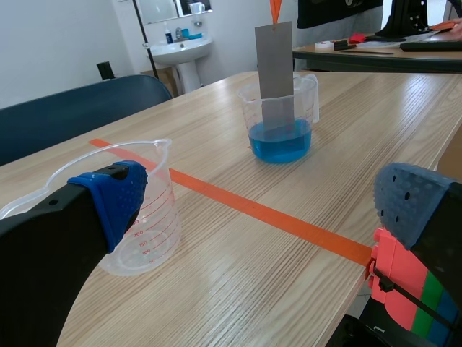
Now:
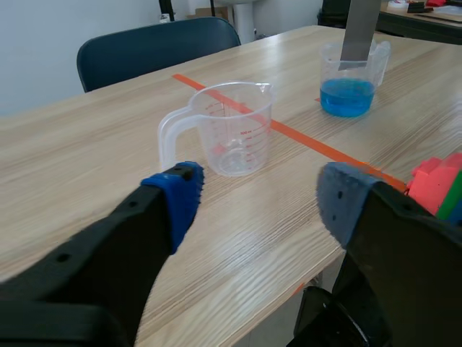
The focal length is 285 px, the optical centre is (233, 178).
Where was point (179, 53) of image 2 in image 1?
[103, 115]
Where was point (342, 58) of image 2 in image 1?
[263, 97]
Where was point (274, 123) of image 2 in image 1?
[198, 183]
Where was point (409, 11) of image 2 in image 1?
[335, 49]
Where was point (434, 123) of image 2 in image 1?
[386, 156]
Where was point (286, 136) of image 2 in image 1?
[211, 199]
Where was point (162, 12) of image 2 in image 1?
[103, 78]
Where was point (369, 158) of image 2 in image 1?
[317, 216]
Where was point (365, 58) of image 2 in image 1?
[289, 93]
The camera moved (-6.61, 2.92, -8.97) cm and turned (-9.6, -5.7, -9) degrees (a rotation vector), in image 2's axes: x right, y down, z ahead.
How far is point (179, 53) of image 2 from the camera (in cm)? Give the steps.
In image 1: (103, 115)
Lens distortion: small
Corrected for the turn = (103, 115) rotated by (9.6, 5.7, 9) degrees = (145, 48)
Shift in x = 145 − 179 = -34 px
Pixels from centre = 145 − 233 = -88 px
Depth = (focal length × move right − pixels from centre × move ahead) / shift = (285 × (-6.61) − (-88) × (-8.97)) / (-34) = (-1883.85 − 789.36) / (-34) = -2673.21 / (-34) = 78.6 cm
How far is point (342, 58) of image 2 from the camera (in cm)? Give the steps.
In image 1: (263, 97)
Lens distortion: small
Corrected for the turn = (263, 97) rotated by (9.6, 5.7, 9) degrees = (312, 49)
Shift in x = 312 − 342 = -30 px
Pixels from centre = 312 − 233 = 79 px
Depth = (focal length × move right − pixels from centre × move ahead) / shift = (285 × (-6.61) − 79 × (-8.97)) / (-30) = (-1883.85 − (-708.63)) / (-30) = -1175.22 / (-30) = 39.2 cm
